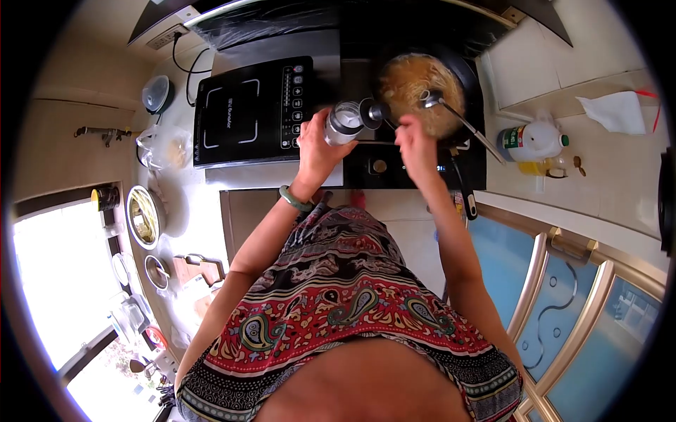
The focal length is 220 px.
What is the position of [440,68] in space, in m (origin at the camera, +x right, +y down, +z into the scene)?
(0.284, -0.401, 0.508)

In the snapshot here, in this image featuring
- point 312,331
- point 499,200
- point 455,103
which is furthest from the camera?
point 499,200

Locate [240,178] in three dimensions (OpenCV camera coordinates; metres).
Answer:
(-0.292, -0.069, 0.555)

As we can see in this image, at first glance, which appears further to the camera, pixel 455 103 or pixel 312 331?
pixel 455 103

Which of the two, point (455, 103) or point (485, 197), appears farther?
point (485, 197)

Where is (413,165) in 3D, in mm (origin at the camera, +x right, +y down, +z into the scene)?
(119, -65, 361)

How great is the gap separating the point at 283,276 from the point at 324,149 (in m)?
0.214

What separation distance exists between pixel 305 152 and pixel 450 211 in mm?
283

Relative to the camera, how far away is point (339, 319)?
0.712ft

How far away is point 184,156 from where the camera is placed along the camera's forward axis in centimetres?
62.8

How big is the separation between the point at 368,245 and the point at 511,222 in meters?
0.872

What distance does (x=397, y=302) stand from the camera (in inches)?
9.45

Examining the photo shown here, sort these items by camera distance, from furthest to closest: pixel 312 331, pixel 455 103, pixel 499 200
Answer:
pixel 499 200 > pixel 455 103 > pixel 312 331

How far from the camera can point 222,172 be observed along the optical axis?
54.2 cm

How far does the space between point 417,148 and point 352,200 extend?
3.383ft

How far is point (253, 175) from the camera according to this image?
557mm

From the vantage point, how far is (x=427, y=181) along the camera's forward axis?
0.364 metres

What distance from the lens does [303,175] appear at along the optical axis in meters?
0.363

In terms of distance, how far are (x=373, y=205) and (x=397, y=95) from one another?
1.102m

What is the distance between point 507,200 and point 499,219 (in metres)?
0.184

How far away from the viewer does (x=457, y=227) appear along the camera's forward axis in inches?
14.26

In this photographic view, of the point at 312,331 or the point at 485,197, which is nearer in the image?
the point at 312,331

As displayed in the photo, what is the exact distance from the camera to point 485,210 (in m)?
0.887
